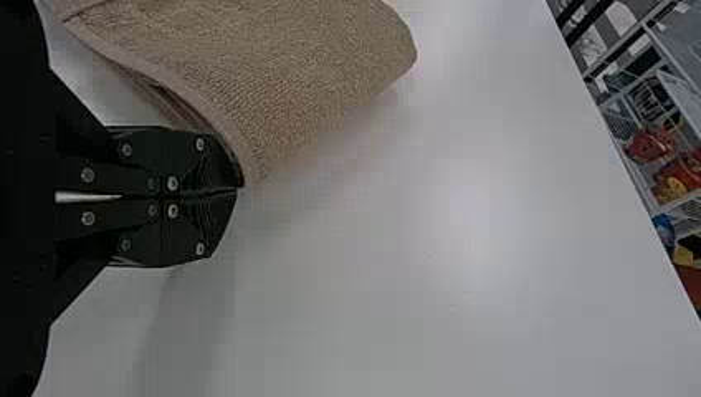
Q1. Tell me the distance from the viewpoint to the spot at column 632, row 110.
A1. 64.5 inches.

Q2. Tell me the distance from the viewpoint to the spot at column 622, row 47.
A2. 62.7 inches.

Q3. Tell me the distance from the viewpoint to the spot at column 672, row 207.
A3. 46.6 inches.

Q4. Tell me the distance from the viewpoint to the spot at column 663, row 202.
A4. 49.4 inches.

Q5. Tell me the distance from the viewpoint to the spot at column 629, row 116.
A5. 64.0 inches.

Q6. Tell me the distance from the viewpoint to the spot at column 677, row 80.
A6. 57.7 inches.

